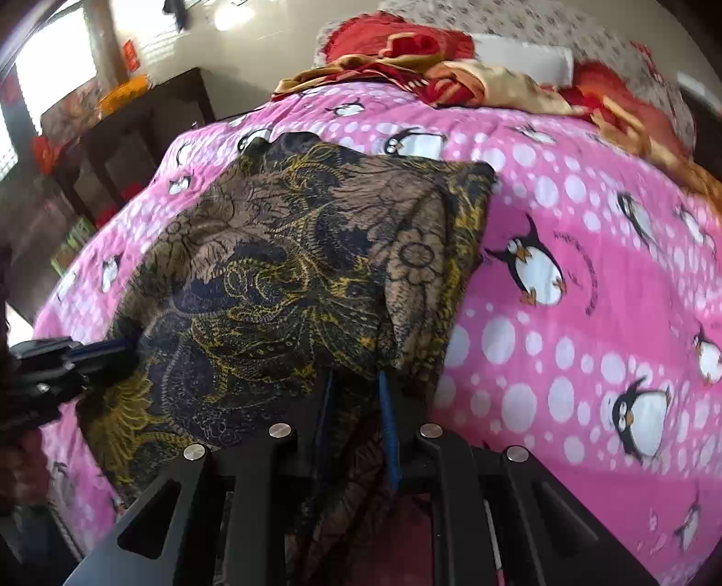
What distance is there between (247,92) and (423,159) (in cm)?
159.8

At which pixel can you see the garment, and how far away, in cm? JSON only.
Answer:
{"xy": [291, 272], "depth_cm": 14.1}

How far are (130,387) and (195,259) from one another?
0.309 ft

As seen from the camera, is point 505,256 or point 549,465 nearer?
point 549,465

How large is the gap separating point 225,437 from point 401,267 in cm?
10.9

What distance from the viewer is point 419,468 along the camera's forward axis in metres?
0.064

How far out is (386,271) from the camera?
0.128 meters

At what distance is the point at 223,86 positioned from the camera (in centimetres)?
117.6

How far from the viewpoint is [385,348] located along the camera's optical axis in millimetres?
114

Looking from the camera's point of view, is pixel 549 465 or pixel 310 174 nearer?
pixel 549 465

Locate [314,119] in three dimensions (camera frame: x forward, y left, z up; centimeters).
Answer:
(25.0, 4.7, 18.0)

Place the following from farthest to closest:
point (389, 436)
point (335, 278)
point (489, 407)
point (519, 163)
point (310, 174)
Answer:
point (310, 174) → point (519, 163) → point (335, 278) → point (489, 407) → point (389, 436)

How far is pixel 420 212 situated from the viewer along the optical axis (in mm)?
142

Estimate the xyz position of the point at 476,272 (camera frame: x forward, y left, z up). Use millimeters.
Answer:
(143, -61, 11)

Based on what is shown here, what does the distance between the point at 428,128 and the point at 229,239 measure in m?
0.177

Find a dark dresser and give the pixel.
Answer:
[129, 148]

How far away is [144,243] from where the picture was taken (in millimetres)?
233

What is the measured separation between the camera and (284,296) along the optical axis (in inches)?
5.19

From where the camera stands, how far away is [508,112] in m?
0.232
